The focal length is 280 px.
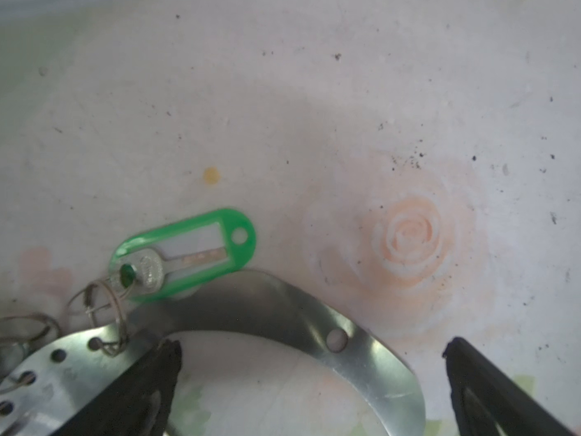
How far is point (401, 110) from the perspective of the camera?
118 mm

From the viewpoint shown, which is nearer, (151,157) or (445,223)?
(151,157)

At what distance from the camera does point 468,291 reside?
0.127 m

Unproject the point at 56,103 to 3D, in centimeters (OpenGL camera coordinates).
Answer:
(-7.7, 3.6, -9.6)

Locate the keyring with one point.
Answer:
(269, 307)

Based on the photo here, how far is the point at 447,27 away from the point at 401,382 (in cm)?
15.4

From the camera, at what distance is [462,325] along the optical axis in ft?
0.418

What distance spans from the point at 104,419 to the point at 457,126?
158mm

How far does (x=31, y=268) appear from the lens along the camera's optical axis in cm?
9.7

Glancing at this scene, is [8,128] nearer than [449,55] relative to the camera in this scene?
Yes

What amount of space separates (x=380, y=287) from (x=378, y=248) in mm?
16

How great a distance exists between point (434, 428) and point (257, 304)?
0.098 metres

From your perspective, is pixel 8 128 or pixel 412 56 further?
pixel 412 56

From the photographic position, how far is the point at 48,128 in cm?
9.6

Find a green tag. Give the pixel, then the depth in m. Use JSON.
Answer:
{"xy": [184, 251], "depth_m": 0.105}

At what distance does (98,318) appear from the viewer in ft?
0.331

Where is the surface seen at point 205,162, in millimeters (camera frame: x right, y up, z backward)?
(-31, 20, -105)

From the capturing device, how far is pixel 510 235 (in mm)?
131

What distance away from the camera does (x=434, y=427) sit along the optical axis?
12.6 centimetres
